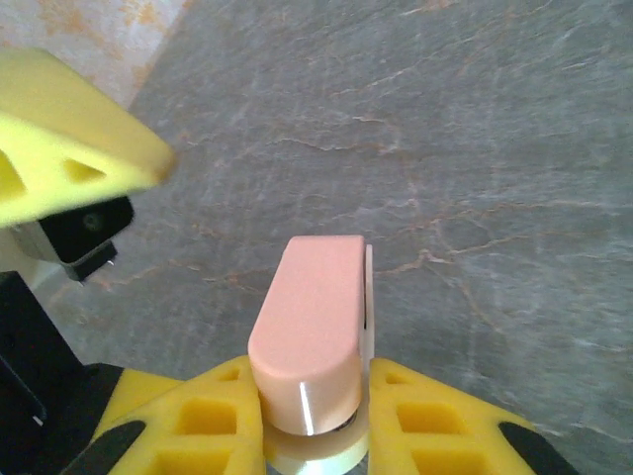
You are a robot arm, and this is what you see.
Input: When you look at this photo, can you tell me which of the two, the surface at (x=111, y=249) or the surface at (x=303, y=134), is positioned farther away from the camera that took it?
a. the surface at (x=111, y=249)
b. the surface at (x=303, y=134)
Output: b.
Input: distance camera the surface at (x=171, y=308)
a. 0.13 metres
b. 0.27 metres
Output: b.
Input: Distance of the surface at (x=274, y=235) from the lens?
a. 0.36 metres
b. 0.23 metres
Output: b.
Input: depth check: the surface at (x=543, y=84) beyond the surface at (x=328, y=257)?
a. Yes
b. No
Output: a.
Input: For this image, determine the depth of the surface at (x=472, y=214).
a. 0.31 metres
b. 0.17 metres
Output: b.
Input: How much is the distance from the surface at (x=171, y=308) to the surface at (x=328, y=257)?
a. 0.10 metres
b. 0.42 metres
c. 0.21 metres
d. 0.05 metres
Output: c.
